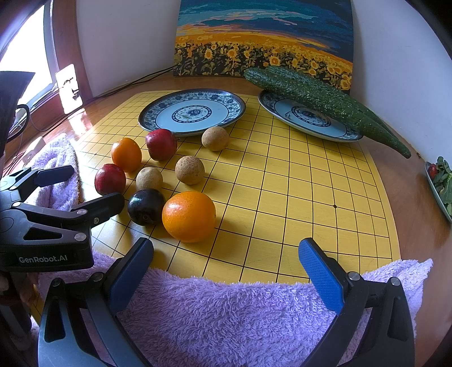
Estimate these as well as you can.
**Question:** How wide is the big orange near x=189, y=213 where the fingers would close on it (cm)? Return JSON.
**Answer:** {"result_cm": 3.4}

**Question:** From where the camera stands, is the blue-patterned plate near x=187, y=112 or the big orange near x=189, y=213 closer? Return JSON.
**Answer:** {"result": "big orange"}

